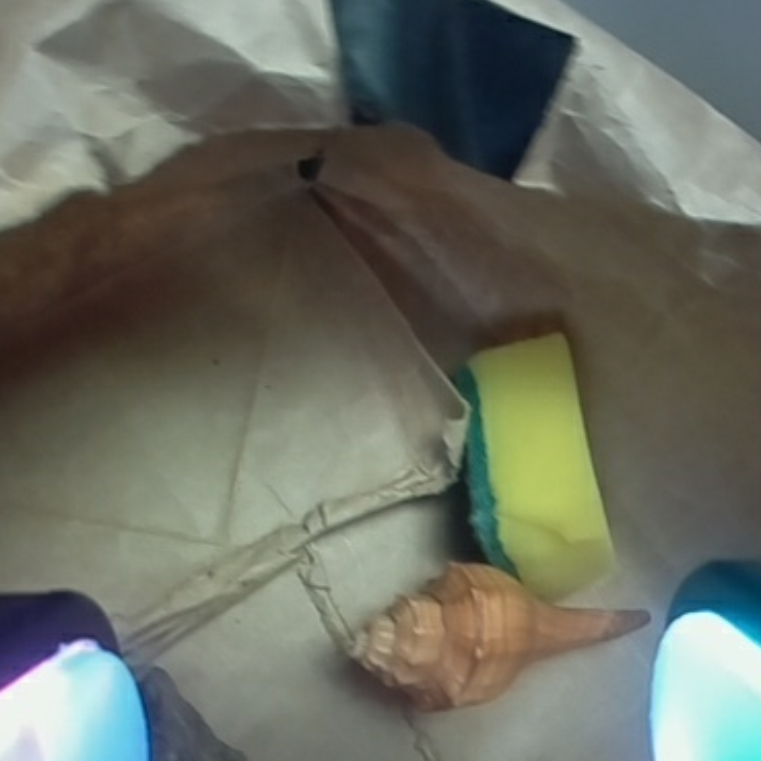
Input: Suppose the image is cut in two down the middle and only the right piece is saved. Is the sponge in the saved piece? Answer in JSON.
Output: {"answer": "yes"}
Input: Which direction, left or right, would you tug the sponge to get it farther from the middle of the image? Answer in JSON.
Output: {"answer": "right"}
